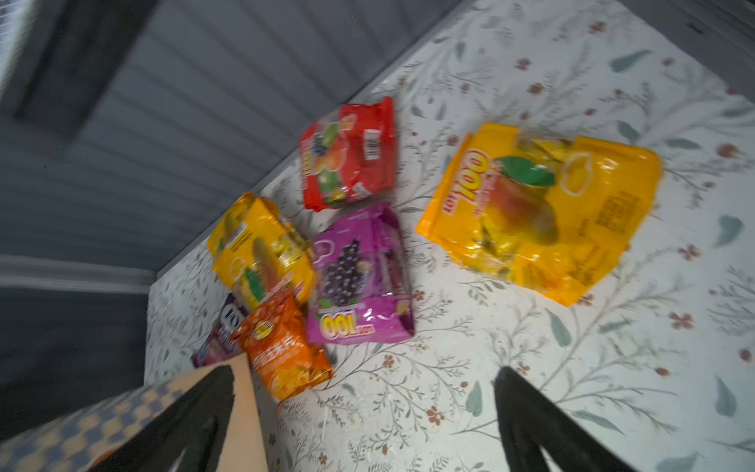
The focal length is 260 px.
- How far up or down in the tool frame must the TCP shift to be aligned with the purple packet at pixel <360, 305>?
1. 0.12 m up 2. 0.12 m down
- 2
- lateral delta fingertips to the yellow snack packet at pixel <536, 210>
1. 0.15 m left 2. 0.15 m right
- 2
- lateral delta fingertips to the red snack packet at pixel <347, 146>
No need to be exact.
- 0.02 m left.
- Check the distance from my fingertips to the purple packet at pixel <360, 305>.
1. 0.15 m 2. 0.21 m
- 2
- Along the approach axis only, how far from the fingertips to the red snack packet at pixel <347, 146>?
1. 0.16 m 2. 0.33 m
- 2
